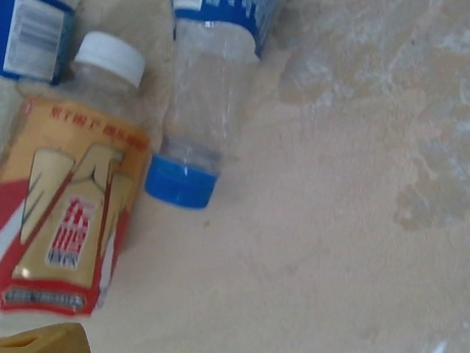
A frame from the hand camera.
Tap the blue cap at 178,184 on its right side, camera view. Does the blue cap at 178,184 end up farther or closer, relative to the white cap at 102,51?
Closer
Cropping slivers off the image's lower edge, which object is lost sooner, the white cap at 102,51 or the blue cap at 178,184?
The blue cap
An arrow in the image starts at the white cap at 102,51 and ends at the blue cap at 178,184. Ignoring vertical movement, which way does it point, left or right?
Right
